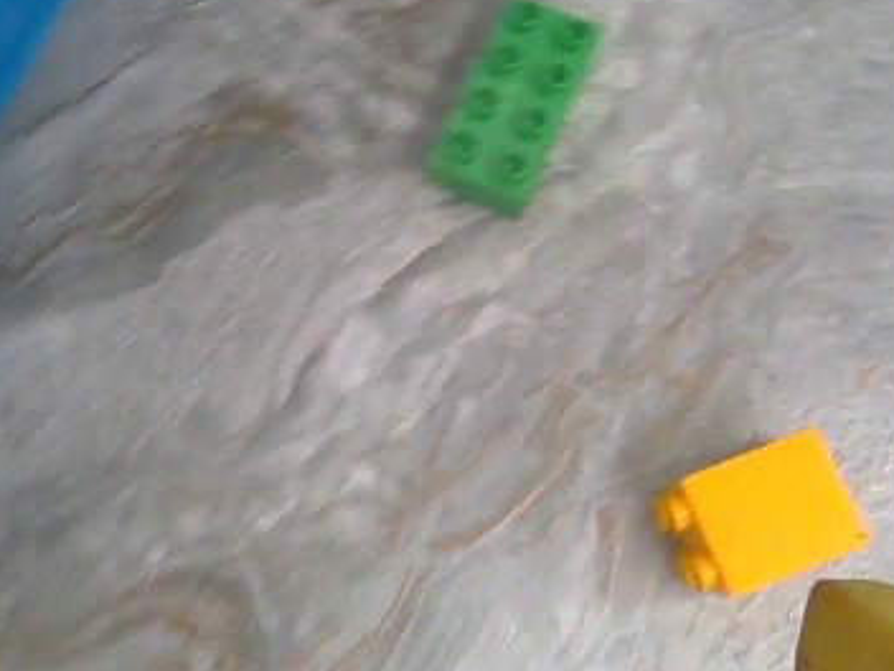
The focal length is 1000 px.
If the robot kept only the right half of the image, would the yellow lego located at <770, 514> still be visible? yes
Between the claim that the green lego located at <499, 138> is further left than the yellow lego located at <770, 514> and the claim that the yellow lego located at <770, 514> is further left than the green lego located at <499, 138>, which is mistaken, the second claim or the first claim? the second claim
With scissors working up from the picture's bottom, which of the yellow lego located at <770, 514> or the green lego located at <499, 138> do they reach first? the yellow lego
